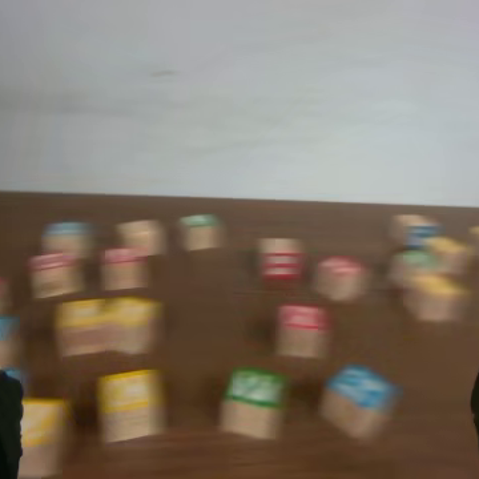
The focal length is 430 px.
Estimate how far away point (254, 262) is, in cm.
48.6
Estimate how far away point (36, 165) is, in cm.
59.2
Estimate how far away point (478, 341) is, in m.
0.394
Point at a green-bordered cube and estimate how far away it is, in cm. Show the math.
Position in the image: (252, 407)
Edge pixels: (247, 434), (259, 370)
Apparent span = sqrt((259 - 247)^2 + (434 - 370)^2) = 65 px
Actual span ≈ 4.2 cm
Distance from the camera = focal length * actual span / apparent span = 430 * 4.2 / 65 = 27.8 cm
